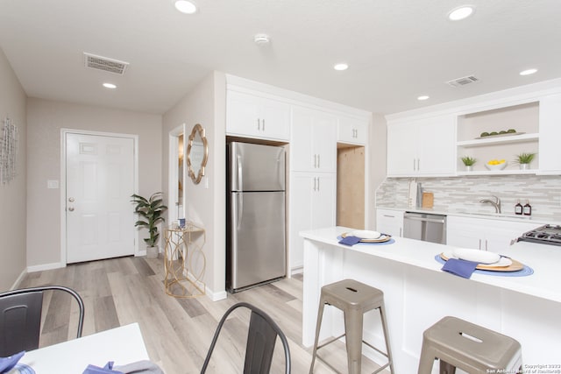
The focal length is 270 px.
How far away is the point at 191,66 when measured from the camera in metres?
2.75

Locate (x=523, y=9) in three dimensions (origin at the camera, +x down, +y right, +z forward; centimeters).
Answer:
(-117, 160, 181)

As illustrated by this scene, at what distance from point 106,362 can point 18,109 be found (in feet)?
12.3

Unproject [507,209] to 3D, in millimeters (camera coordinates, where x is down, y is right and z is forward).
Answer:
(300, 2987, 3623)

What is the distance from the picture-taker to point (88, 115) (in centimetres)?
416

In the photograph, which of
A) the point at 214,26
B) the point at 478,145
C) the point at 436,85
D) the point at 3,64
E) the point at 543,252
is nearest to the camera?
the point at 543,252

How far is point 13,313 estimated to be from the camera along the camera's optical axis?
3.74 ft

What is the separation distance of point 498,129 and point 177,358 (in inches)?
179

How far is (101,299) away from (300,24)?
3241mm

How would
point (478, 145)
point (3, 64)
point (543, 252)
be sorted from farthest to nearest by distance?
1. point (478, 145)
2. point (3, 64)
3. point (543, 252)

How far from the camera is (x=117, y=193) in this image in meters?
4.41

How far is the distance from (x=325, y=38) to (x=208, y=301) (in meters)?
2.71

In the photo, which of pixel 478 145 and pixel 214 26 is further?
pixel 478 145

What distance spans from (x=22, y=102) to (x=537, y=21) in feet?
17.2

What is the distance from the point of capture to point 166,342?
2.14 m

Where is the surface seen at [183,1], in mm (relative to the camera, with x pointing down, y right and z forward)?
(-1181, -616, 1747)

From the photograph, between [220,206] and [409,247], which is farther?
[220,206]

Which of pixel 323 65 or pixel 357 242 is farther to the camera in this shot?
pixel 323 65

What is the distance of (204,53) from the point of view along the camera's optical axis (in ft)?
8.15

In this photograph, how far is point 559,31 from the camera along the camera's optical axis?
205 cm

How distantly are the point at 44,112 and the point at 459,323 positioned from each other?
5.16 metres

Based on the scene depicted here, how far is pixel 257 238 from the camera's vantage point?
3.21 metres

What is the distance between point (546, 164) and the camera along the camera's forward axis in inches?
121
